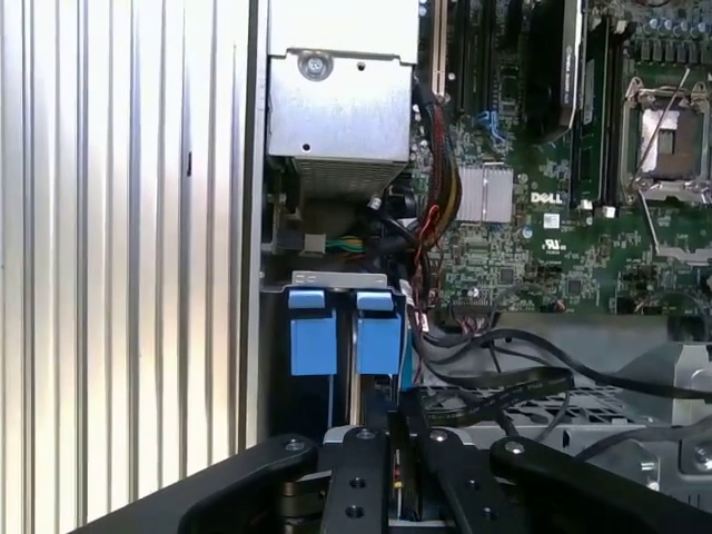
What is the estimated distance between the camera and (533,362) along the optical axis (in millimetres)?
366

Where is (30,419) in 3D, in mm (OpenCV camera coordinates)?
(-249, 113, 334)

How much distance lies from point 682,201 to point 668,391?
0.567 feet

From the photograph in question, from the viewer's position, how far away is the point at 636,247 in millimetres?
362

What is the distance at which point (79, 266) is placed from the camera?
0.33 meters

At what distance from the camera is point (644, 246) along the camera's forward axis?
36.3 cm

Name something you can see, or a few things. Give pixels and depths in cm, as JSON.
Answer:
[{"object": "disk", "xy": [334, 334], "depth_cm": 20.4}]

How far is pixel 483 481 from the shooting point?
8.4 centimetres

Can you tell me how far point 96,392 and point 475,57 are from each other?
39.3 cm

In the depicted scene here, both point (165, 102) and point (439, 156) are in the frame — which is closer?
point (439, 156)

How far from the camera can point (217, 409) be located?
350 millimetres

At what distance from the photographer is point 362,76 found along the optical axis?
19.2 centimetres

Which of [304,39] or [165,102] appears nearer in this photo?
[304,39]

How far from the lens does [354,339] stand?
0.21 metres

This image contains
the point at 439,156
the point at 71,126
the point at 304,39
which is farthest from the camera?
the point at 71,126

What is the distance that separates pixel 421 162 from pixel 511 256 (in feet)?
0.34

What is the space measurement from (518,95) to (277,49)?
0.23m

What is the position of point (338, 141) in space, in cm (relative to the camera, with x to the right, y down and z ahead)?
(-0.7, -5.7, 19.2)
